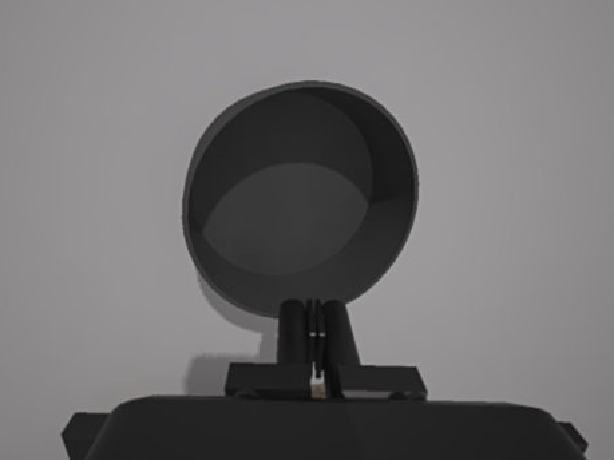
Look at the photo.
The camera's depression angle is 61 degrees.
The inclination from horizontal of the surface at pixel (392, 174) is 88 degrees.
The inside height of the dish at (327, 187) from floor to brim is 0.035m.
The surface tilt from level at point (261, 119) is 0 degrees.
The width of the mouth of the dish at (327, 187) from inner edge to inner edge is 0.095m.
